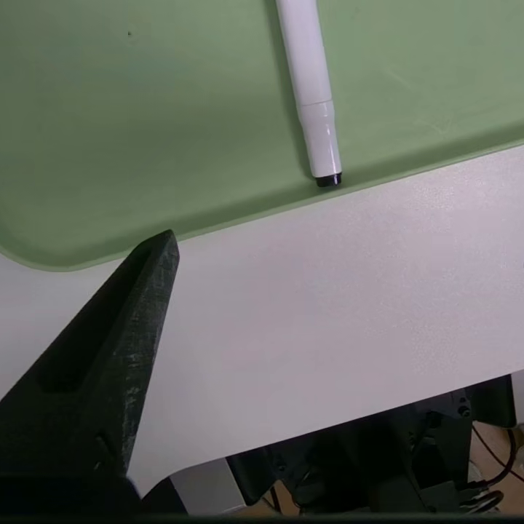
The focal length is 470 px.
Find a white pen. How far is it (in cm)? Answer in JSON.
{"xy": [311, 87], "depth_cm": 19.0}
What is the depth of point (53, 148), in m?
0.20
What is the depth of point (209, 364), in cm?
25.4
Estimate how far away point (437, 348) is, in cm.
26.9
